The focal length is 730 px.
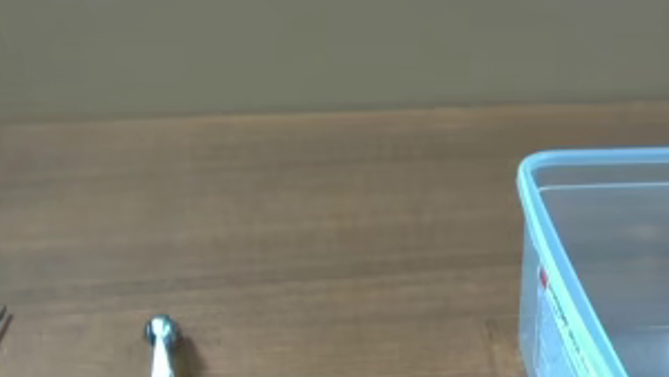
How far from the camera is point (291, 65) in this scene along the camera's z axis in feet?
1.995

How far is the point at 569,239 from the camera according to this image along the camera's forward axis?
334 mm

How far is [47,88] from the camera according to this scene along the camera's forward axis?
609 millimetres

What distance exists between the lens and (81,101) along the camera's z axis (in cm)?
61.5

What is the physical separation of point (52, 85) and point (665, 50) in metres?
0.511

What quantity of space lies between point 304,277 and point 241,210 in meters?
0.089

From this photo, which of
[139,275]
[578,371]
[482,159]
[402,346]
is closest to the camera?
[578,371]

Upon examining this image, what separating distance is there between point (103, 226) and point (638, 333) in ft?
1.070

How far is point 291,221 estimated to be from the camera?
0.469 metres

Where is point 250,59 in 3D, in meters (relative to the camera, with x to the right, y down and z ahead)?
(-0.069, -0.104, 0.604)

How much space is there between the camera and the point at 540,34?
0.605 metres

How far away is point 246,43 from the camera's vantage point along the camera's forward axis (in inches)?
23.55

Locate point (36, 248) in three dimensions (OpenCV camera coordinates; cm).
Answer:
(-18.6, 3.8, 45.0)

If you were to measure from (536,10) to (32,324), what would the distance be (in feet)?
1.456

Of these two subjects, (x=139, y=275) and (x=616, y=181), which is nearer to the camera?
(x=616, y=181)

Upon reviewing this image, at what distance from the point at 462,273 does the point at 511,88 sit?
260 mm

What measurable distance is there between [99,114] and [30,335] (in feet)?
0.933

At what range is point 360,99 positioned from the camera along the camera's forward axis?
24.54 inches

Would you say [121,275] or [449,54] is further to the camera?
[449,54]

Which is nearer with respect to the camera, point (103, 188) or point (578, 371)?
point (578, 371)

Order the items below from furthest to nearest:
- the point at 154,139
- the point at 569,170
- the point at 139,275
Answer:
the point at 154,139 → the point at 139,275 → the point at 569,170

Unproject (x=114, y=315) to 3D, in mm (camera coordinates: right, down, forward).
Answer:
(-120, 70, 389)

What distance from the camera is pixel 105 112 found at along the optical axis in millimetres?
621
